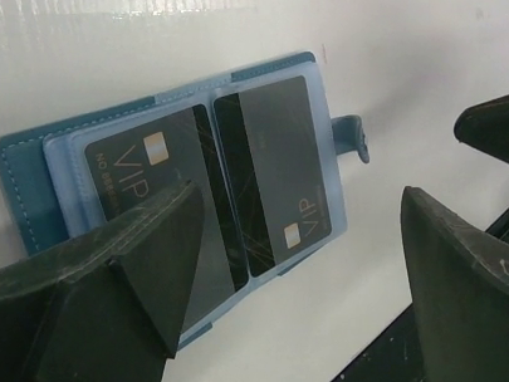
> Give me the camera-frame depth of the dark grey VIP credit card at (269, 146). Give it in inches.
Roughly 9.2 in.
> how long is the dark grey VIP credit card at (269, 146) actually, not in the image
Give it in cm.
Roughly 8.6 cm.
